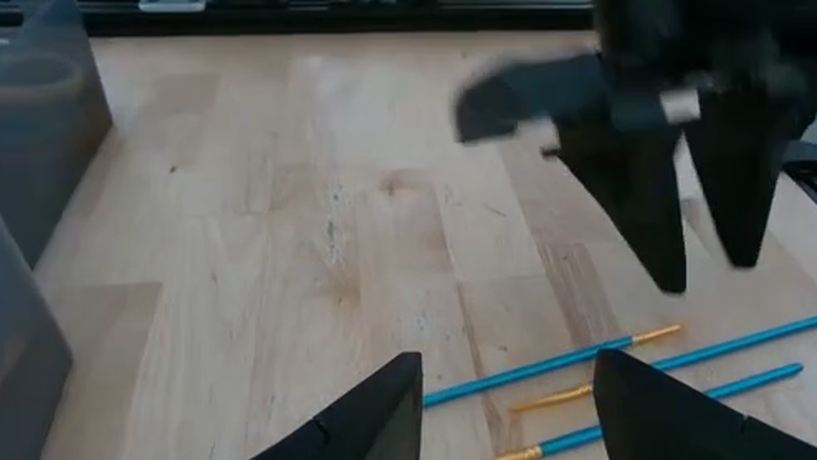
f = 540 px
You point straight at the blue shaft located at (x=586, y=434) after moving 1.6 inches right and 3.0 inches down.
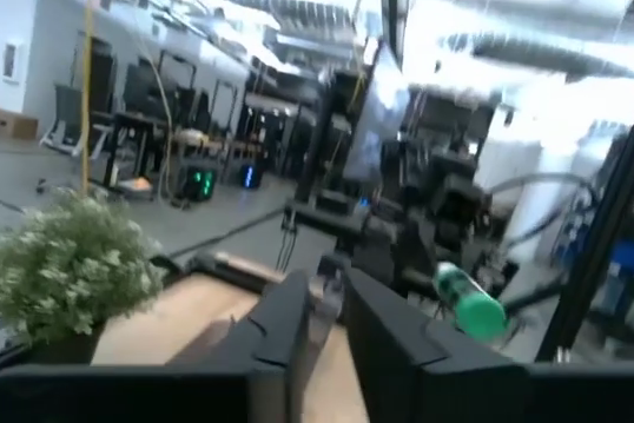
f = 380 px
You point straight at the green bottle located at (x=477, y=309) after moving 5.2 inches right and 4.4 inches down.
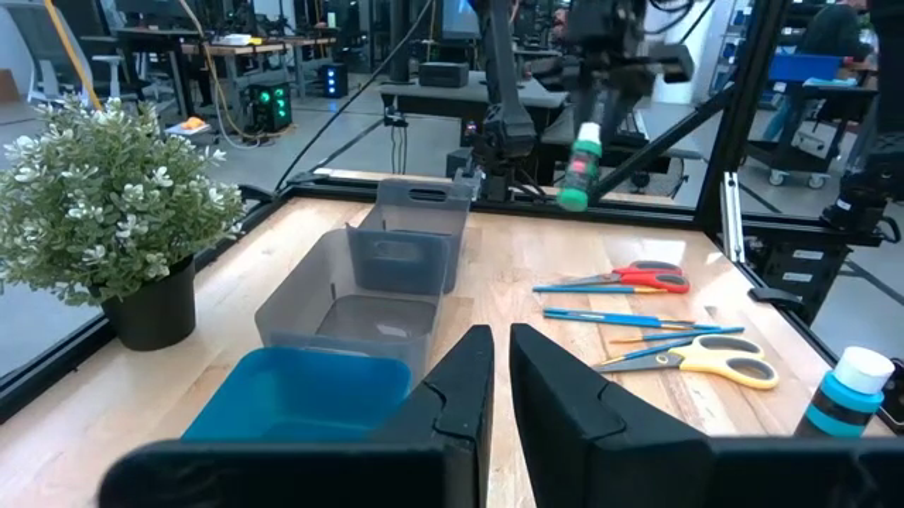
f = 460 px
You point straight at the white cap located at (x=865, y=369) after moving 10.6 inches right and 4.8 inches down.
